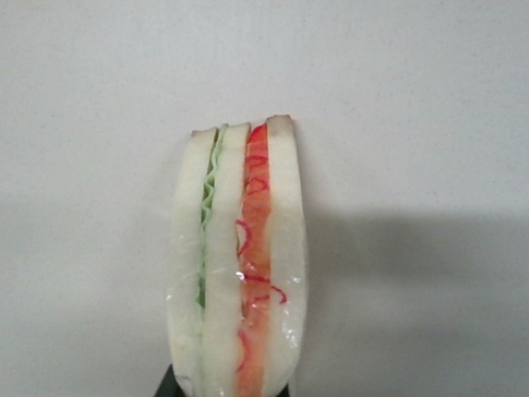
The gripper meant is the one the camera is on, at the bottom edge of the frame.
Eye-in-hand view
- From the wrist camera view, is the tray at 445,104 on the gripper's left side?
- no
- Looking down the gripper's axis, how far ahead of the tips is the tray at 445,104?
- To be level with the tray at 445,104, the gripper must still advance 1.4 in.
